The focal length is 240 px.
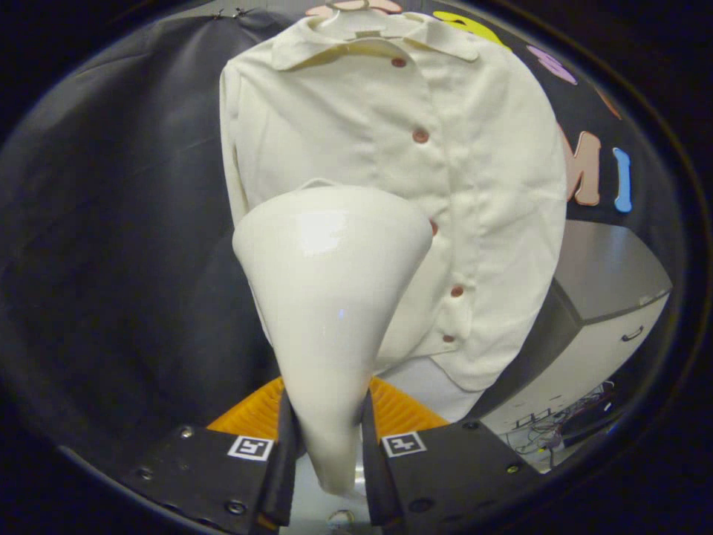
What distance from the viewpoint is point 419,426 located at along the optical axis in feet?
0.255

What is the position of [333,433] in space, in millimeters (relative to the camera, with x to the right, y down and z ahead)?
(-9, 98, 94)

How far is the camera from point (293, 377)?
102 mm

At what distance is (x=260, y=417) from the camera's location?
0.081m

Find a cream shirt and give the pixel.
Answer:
(466, 171)

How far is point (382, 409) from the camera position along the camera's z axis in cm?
9.5

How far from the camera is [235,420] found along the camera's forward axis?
0.074 m

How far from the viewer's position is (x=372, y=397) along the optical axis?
0.106 m

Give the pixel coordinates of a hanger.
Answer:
[357,15]

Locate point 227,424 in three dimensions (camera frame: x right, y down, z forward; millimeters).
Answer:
(-53, 78, 69)

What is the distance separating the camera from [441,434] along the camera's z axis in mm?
62

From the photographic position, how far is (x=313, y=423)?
3.73 inches
